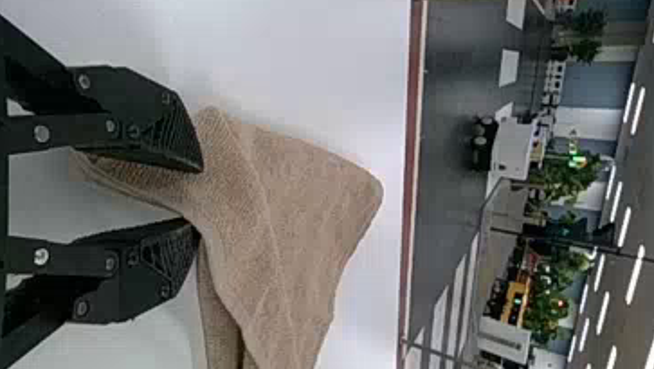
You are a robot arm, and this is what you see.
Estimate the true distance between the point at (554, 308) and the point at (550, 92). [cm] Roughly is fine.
Around 749 cm.
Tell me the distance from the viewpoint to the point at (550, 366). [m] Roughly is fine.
12.34 m or so.
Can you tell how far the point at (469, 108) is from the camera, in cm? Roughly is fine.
Around 455 cm.
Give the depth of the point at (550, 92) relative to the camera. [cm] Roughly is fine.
Its depth is about 1300 cm.
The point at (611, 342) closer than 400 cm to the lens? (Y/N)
N
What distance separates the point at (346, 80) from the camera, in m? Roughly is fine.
It's roughly 0.41 m from the lens.
